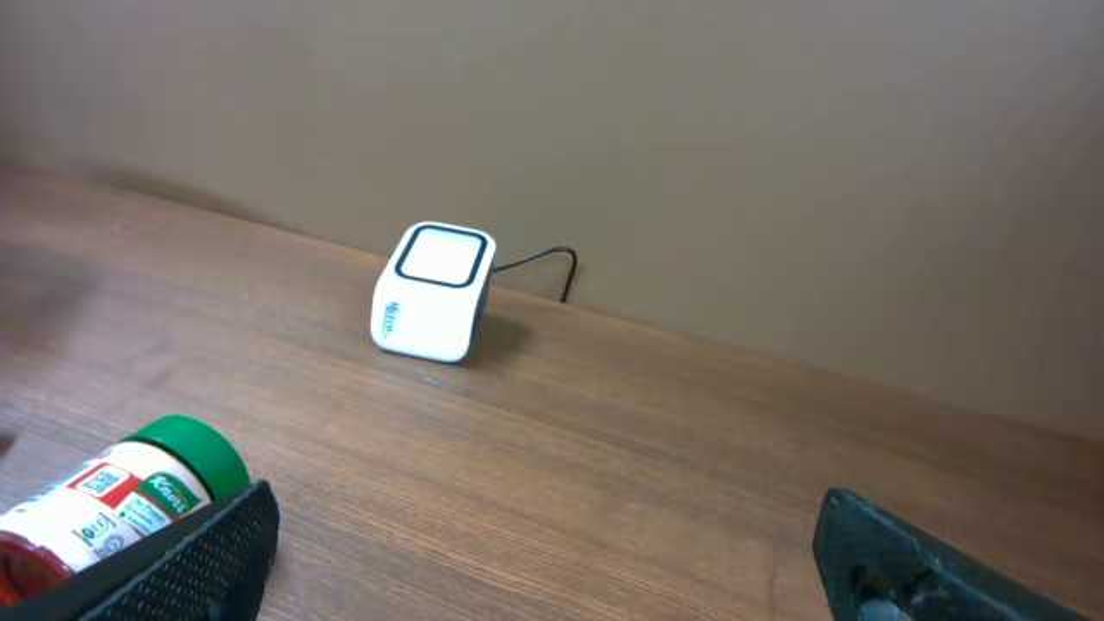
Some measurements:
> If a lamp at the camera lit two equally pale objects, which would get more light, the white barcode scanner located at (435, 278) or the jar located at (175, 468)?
the jar
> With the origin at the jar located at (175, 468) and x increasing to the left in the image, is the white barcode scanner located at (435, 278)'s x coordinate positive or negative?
negative
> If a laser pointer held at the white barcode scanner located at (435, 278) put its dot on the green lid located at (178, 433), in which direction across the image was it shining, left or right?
left
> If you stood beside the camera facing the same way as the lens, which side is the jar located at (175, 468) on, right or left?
left
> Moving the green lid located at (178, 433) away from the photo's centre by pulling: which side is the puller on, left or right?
left
